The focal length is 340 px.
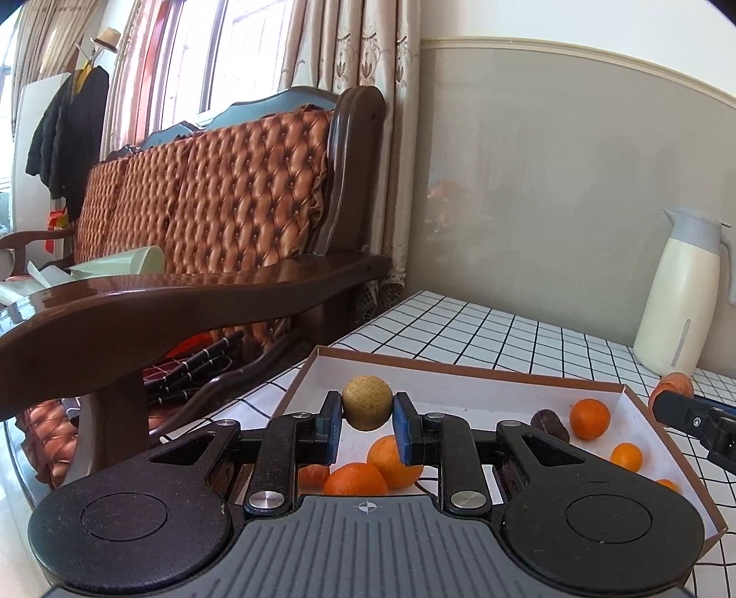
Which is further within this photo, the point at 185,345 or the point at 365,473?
the point at 185,345

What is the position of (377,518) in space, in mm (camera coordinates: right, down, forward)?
(2, 37, 56)

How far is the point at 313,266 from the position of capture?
491 mm

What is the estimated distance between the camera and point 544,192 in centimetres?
54.4

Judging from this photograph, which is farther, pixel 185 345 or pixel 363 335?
pixel 185 345

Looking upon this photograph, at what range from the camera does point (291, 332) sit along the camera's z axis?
57.8cm

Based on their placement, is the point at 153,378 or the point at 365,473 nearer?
the point at 365,473

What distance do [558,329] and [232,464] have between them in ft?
1.962

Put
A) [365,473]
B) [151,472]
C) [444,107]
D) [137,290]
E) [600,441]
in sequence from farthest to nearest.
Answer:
[444,107] → [600,441] → [137,290] → [365,473] → [151,472]

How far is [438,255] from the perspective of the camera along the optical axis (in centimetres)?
68.5

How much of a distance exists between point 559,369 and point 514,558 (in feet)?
1.414

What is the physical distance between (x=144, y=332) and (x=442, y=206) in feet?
1.892

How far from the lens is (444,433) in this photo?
0.295 feet

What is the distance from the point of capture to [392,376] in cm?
31.1

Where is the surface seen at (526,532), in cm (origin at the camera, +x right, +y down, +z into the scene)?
(2.9, 3.8, 4.8)

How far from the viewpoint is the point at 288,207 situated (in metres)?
0.572

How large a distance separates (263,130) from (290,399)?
0.593m

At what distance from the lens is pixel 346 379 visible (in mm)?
317

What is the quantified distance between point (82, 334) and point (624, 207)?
762 millimetres

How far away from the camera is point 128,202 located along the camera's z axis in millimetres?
915

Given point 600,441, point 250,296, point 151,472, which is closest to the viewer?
point 151,472

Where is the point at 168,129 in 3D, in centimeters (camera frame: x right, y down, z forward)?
(-65.8, -62.5, 86.9)

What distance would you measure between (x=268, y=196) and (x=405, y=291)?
345mm
